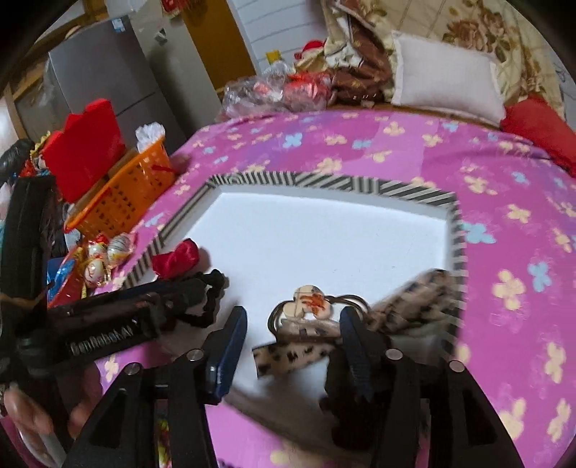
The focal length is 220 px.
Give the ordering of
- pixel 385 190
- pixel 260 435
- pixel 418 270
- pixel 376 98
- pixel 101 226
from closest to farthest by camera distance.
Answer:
pixel 260 435 → pixel 418 270 → pixel 385 190 → pixel 101 226 → pixel 376 98

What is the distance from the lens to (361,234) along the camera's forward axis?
0.21 meters

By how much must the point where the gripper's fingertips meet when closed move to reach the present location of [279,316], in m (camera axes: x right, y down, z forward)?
(-0.009, 0.012, 0.045)

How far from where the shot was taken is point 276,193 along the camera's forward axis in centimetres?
28.2

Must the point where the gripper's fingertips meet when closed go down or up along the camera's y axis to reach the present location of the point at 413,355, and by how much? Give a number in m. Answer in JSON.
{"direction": "down", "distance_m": 0.034}

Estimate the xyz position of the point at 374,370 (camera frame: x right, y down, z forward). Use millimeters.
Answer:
(30, 40, 66)

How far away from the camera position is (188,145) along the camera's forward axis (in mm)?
571

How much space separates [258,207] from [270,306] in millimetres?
142

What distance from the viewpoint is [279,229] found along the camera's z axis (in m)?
0.24

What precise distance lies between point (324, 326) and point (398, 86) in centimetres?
77.3

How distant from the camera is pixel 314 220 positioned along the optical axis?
238mm

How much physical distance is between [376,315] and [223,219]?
0.23 metres

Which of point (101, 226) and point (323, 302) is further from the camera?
point (101, 226)

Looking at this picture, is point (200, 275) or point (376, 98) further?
point (376, 98)

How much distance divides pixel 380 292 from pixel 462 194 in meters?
0.18

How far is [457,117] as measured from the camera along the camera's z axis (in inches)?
16.65

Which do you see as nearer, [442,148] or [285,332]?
[285,332]

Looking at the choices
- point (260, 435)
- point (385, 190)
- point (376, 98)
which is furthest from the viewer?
point (376, 98)

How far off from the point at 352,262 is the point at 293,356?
0.10 m

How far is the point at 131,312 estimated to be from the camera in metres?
0.09

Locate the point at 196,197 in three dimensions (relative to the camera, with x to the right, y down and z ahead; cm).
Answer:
(-13.7, -8.6, 29.9)

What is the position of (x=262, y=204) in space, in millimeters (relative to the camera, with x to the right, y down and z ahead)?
(-35, -67, 283)

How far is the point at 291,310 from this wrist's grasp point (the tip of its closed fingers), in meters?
0.04

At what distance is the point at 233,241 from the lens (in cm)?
25.6

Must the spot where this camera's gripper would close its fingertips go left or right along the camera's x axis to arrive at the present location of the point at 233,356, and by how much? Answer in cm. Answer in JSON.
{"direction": "left", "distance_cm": 2.4}

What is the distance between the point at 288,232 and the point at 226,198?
140 mm

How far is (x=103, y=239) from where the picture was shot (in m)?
0.33
